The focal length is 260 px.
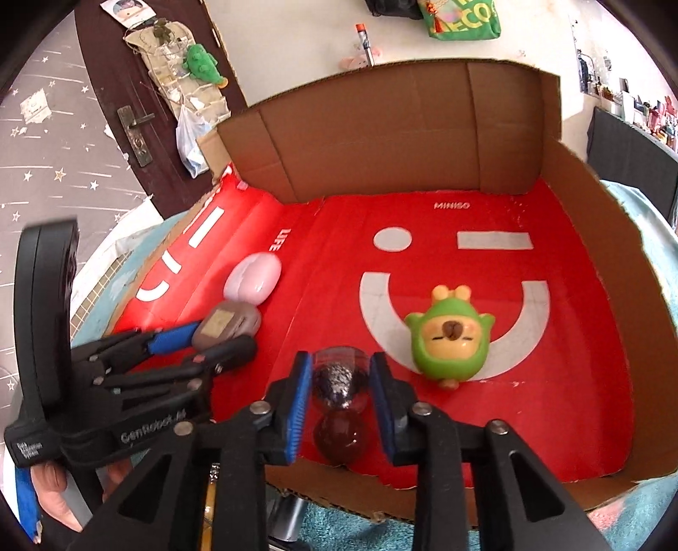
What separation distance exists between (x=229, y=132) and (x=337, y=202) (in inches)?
6.36

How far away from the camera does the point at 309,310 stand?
18.6cm

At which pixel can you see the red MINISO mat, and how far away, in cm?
(523, 406), 10.2 cm

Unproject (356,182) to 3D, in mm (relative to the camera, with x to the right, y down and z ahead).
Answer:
(18, -122, 264)

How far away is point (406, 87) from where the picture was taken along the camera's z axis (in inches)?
6.60

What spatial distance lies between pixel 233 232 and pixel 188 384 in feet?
0.668

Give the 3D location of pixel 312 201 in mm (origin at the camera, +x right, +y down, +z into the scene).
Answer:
(-34, -113, 298)

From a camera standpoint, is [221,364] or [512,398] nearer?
[512,398]

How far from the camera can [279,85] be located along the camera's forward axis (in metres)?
0.979

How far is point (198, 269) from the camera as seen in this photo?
0.767 feet

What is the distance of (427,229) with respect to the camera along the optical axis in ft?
0.702

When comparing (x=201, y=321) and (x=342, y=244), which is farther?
(x=342, y=244)

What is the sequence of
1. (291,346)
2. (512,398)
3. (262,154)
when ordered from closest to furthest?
1. (512,398)
2. (291,346)
3. (262,154)

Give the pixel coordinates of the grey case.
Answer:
(227, 324)

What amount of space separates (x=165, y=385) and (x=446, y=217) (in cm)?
24.3

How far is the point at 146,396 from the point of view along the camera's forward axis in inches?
3.35

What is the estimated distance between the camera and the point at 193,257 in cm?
23.9

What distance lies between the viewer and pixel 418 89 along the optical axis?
6.53 inches

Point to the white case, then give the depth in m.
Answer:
[253, 278], 0.195 m

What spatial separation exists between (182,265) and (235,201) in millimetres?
104
